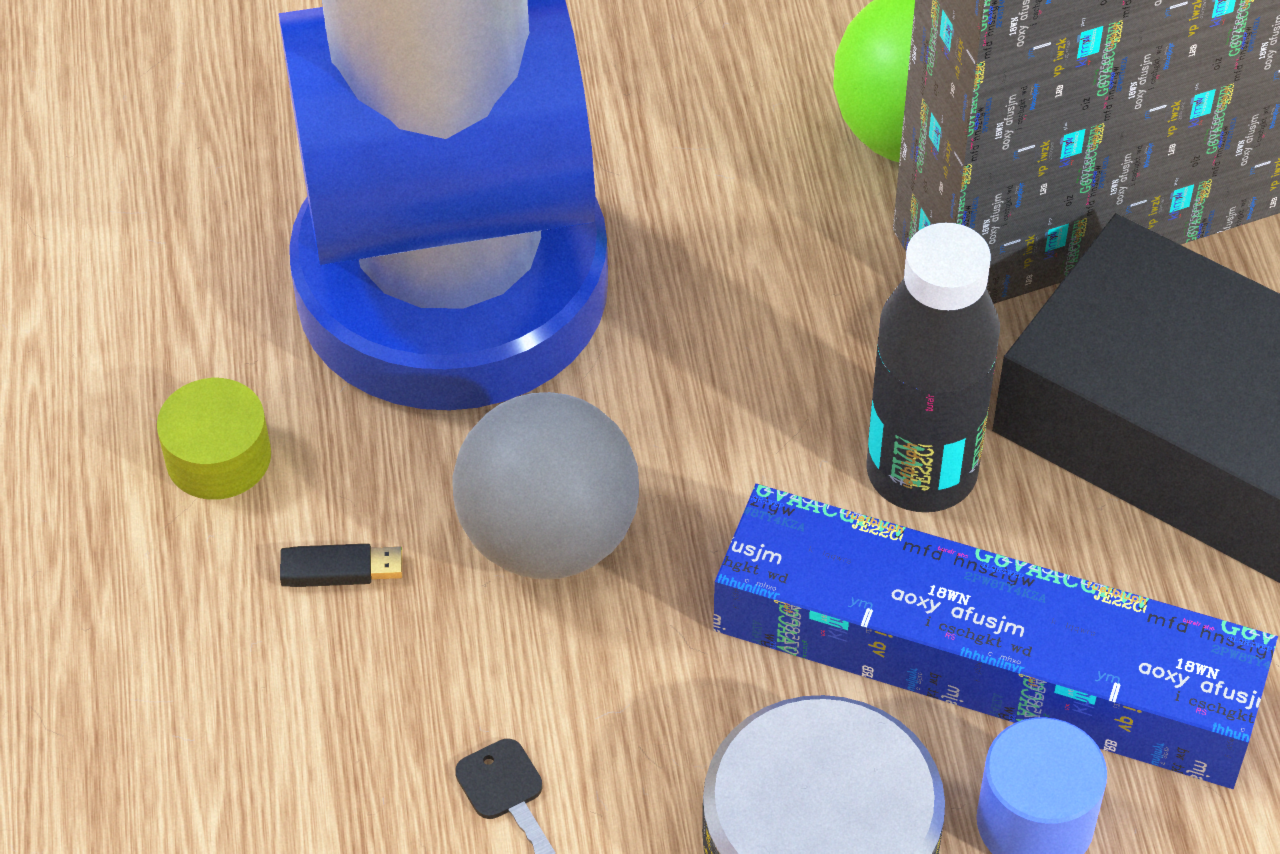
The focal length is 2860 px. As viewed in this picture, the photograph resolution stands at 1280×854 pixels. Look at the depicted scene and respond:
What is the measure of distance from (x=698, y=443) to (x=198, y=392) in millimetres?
198

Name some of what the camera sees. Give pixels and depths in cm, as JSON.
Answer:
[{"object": "cylinder", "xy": [1041, 789], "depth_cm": 99.8}, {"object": "key", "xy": [504, 787], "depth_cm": 104.2}]

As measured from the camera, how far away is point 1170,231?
1183mm

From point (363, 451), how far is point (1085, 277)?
0.960 ft

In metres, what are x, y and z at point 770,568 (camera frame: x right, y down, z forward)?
(0.048, 0.052, 1.058)

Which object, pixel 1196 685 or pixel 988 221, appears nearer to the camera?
pixel 1196 685

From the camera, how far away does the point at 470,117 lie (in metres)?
1.049

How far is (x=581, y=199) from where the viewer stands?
3.533ft

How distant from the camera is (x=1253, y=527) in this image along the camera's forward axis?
1.079 m

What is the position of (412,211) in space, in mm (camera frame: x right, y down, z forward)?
(-85, -80, 1065)

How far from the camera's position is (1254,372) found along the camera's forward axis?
3.581 ft

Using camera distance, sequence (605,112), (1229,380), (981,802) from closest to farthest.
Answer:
(981,802), (1229,380), (605,112)

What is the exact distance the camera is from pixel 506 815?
3.406 ft

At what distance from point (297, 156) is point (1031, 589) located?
15.07 inches

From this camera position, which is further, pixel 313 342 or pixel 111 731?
pixel 313 342

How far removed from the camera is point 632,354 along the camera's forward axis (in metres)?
1.162

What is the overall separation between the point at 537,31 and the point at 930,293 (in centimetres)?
17.7

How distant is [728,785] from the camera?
1005 mm
